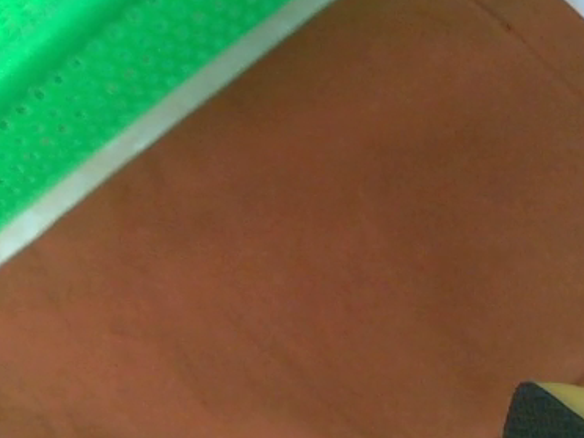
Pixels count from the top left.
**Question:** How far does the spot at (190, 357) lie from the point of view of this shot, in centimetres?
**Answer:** 21.5 cm.

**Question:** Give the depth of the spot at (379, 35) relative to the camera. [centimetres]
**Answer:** 22.6 cm.

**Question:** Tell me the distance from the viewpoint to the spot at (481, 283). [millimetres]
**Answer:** 197 mm.

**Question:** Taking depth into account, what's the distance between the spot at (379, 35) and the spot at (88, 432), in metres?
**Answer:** 0.177 m.

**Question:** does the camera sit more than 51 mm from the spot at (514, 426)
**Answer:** Yes.

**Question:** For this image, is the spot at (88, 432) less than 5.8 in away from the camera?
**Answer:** No.

